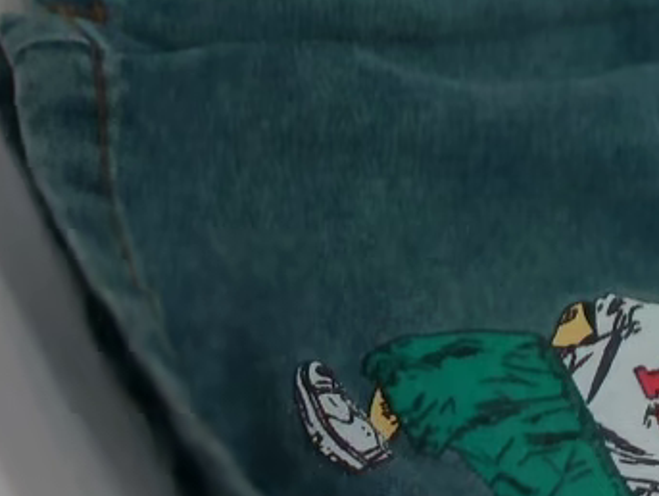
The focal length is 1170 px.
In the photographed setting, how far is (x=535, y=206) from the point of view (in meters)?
0.268

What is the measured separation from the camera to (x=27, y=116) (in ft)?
0.711

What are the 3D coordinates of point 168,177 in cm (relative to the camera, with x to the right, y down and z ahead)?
(-3.1, -1.3, 22.3)

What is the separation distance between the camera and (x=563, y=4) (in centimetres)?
30.8

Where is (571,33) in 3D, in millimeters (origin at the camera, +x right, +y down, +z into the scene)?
(63, -56, 307)

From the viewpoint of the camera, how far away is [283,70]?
25.1 cm

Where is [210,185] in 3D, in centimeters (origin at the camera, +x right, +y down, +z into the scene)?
(-2.3, -1.2, 22.7)

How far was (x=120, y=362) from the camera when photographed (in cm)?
20.4

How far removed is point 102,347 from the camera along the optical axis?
20.5 cm

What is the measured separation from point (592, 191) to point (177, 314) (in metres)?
0.116

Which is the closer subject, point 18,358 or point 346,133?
point 18,358

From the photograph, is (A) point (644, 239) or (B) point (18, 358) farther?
(A) point (644, 239)

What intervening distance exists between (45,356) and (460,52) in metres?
0.133

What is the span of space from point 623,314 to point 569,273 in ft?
0.051

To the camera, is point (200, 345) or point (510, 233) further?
point (510, 233)

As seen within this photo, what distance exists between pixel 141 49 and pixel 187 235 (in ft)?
0.152

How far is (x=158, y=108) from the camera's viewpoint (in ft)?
0.757

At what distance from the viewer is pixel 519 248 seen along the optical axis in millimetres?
260

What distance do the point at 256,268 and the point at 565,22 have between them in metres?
0.130

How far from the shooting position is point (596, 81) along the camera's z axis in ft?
0.972

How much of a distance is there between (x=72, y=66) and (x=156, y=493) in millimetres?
85
